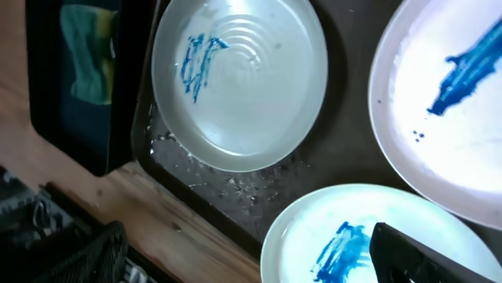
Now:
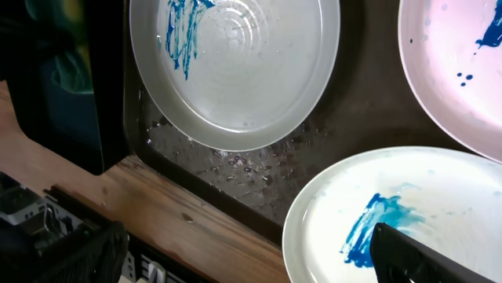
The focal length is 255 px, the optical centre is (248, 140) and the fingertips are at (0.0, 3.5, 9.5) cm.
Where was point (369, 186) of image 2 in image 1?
[340, 215]
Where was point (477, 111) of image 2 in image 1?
[427, 163]
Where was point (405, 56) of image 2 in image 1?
[374, 112]
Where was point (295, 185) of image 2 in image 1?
[278, 206]
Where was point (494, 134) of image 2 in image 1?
[440, 183]
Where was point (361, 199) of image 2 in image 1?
[332, 225]
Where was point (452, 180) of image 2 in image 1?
[407, 217]
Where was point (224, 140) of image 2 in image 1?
[220, 160]
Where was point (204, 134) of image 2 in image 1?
[203, 152]
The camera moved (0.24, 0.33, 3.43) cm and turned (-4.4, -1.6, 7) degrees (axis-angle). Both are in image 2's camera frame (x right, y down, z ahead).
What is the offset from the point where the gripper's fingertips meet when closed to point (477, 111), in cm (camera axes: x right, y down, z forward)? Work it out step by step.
Same point in image 1: (427, 163)
Lens distortion: small
Corrected for the turn = (427, 163) rotated by (4.4, 1.6, -7) degrees = (438, 121)
Shift in x = 438 - 477 = -39 px
Pixels from centre = 438 - 248 = 190 px
Depth = (focal length · move right - pixels from centre · move ahead) / shift = (255 · 0.24 - 190 · 3.43) / (-39) = (61.2 - 651.7) / (-39) = -590.5 / (-39) = 15.1 cm
Right of the camera ≈ 13.7 cm
Down from the camera ≈ -1.8 cm
Offset = (right, down, depth) - fingertips = (13.7, -1.8, 15.1) - (0.0, 3.5, 9.5) = (13.7, -5.3, 5.6) cm
Between the fingers? no
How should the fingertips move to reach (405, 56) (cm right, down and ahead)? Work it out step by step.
Same point in image 1: (374, 112)
Lens distortion: small
Corrected for the turn = (374, 112) rotated by (4.4, 1.6, -7) degrees = (379, 75)
Shift in x = 379 - 405 = -26 px
Pixels from centre = 379 - 248 = 131 px
Depth = (focal length · move right - pixels from centre · move ahead) / shift = (255 · 0.24 - 131 · 3.43) / (-26) = (61.2 - 449.33) / (-26) = -388.13 / (-26) = 14.9 cm
Right of the camera ≈ 9.3 cm
Down from the camera ≈ -5.0 cm
Offset = (right, down, depth) - fingertips = (9.3, -5.0, 14.9) - (0.0, 3.5, 9.5) = (9.3, -8.5, 5.4) cm
Between the fingers? no
